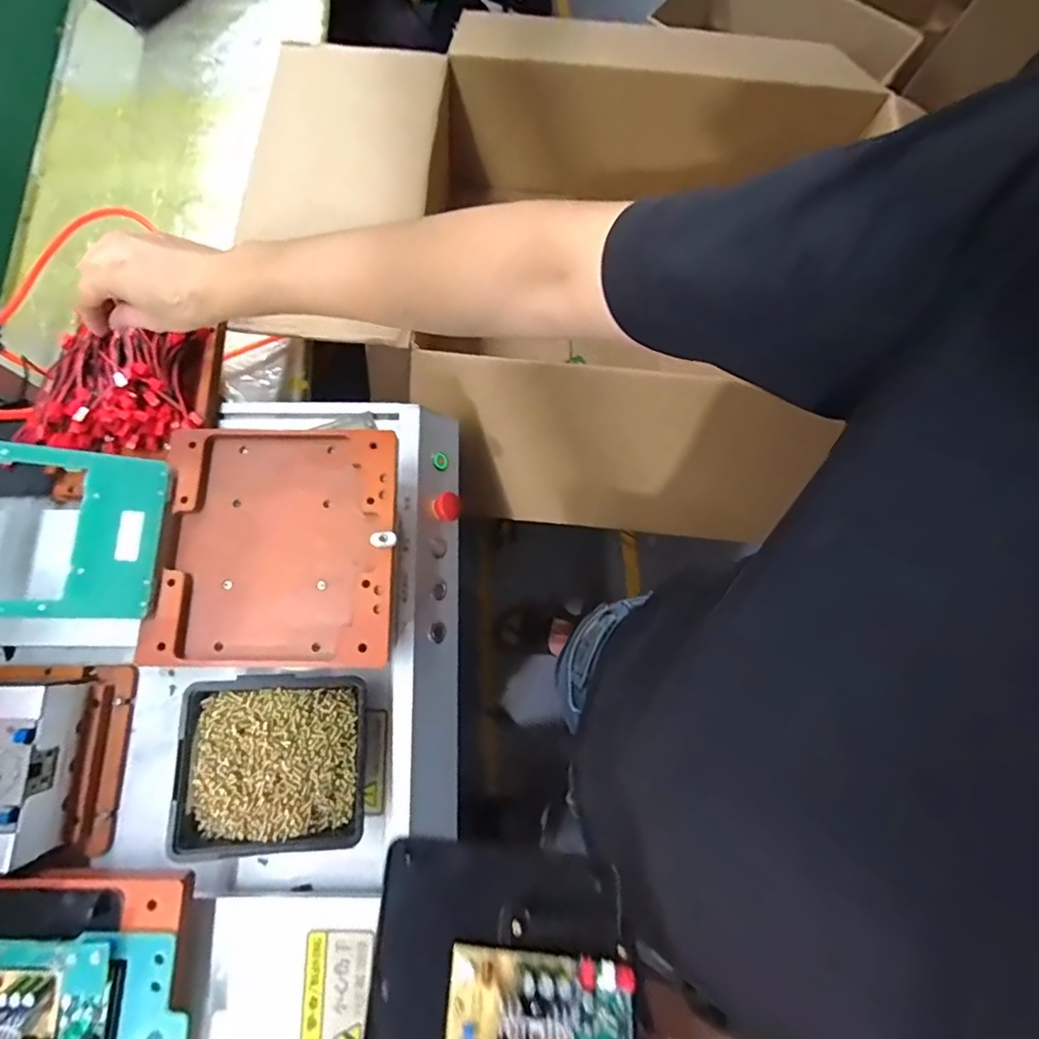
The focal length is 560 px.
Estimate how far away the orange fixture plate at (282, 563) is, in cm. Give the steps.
Opposite edges: (160, 557), (395, 557)
Actual size ≈ 20.0 cm
Apparent size = 395 - 160 = 235 px
Distance = focal length × actual size / apparent size = 560 × 20.0 / 235 = 47.7 cm
